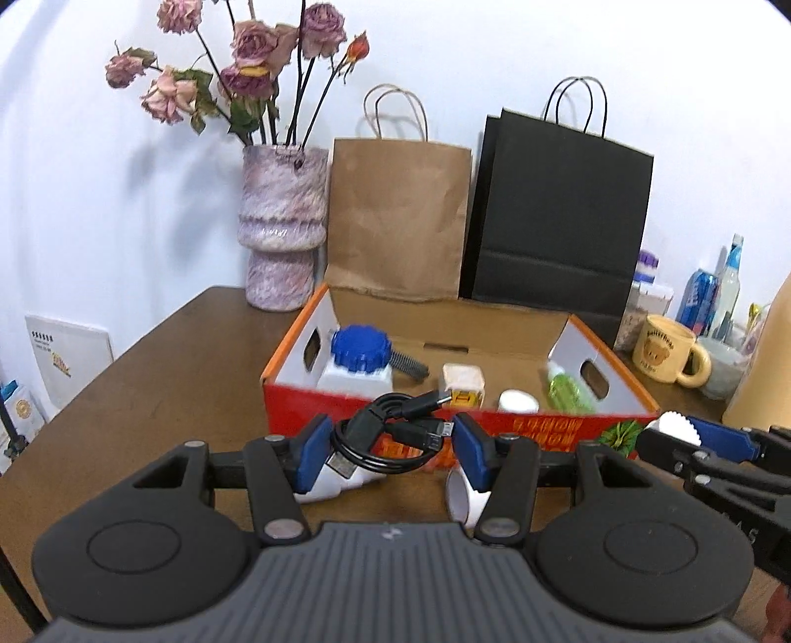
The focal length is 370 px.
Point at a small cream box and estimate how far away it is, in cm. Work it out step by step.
Location: (462, 384)
Endpoints: (439, 383), (484, 388)
Apparent size = √((484 − 439)² + (388 − 383)²) = 45 px
Real size ≈ 4.3 cm
Distance = focal length × real size ÷ apparent size = 370 × 4.3 ÷ 45 = 35.4 cm
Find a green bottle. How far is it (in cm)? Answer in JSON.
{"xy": [569, 391], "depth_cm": 36.1}
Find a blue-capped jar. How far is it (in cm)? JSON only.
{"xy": [360, 356], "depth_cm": 31.4}
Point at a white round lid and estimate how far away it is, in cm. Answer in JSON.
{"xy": [517, 401], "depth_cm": 35.4}
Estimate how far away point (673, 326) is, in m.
0.49
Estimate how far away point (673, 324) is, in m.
0.49
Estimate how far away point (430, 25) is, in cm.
44.3
